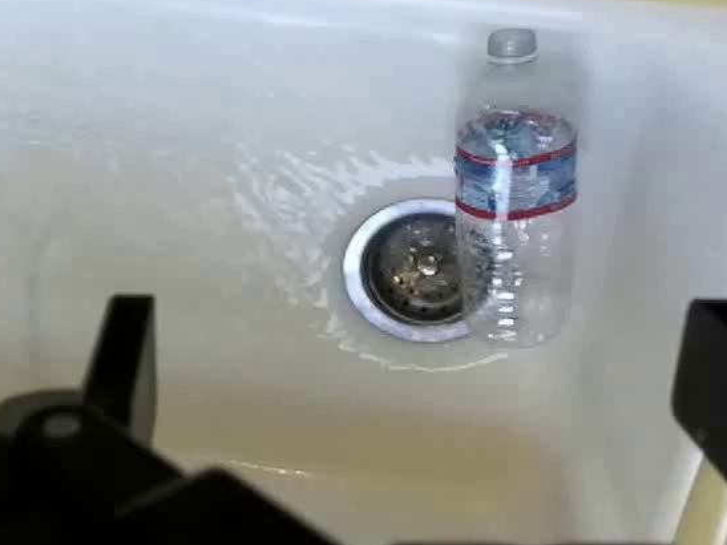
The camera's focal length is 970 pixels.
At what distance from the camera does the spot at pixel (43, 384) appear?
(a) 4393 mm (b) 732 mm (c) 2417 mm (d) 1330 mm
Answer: b
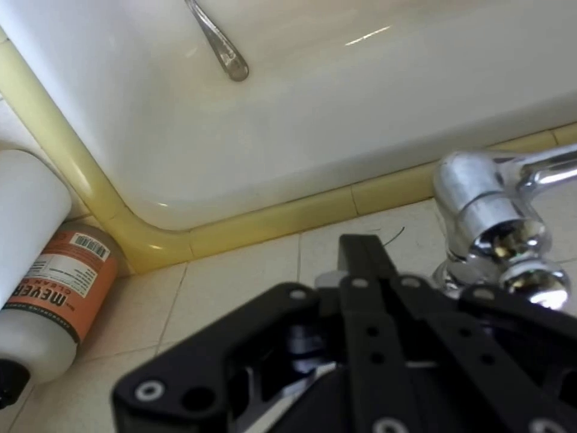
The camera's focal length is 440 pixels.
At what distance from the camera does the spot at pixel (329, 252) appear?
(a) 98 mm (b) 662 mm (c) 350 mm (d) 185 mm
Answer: c
